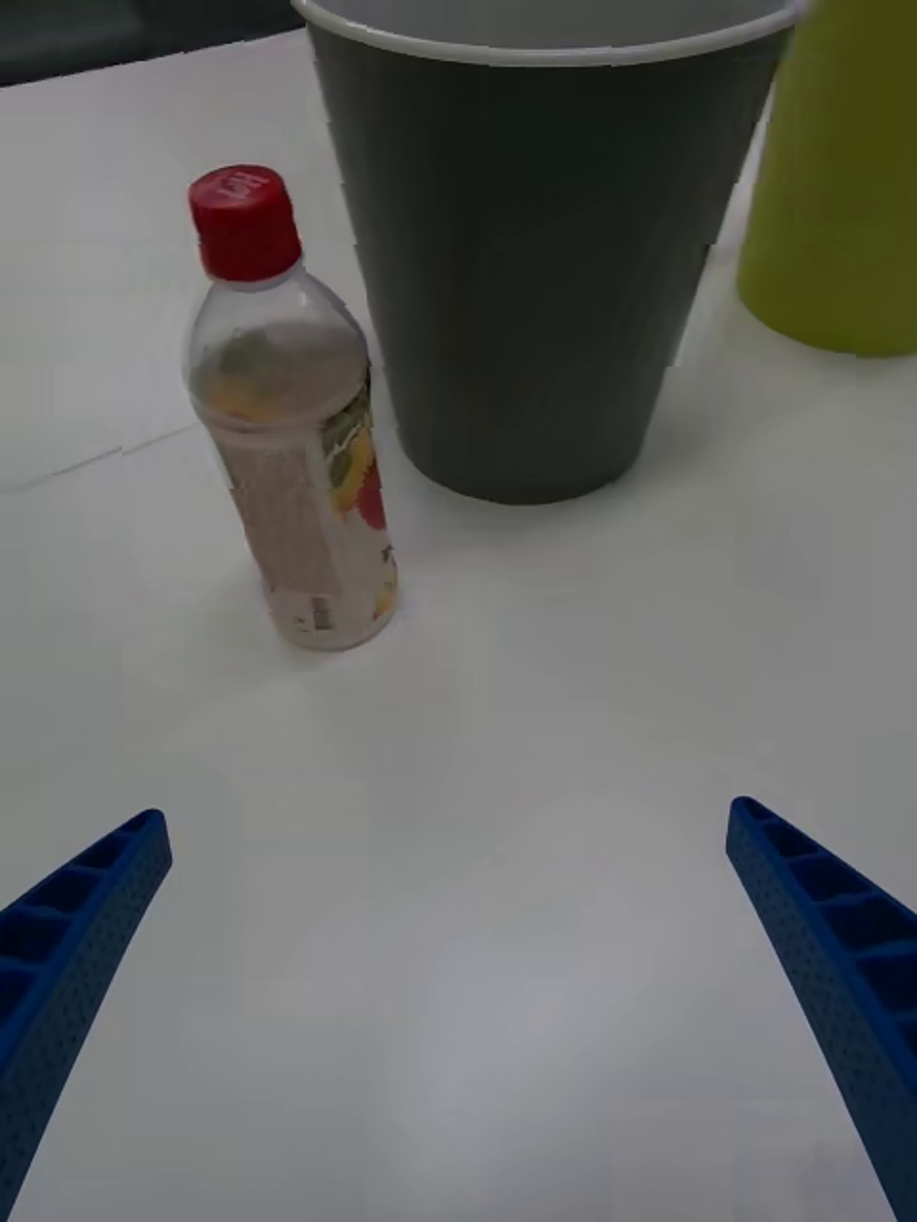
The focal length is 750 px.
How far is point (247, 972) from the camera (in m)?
0.290
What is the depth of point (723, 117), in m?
0.263
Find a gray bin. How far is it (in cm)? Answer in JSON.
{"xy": [537, 247], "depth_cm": 29.5}
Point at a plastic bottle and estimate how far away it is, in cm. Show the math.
Location: (293, 424)
Edge pixels: (204, 425), (369, 392)
Size in the image = sqrt((369 - 204)**2 + (425 - 392)**2) = 168 px
Real size ~ 6.0 cm
Depth = focal length * real size / size in the image = 750 * 6.0 / 168 = 26.8 cm
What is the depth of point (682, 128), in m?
0.259
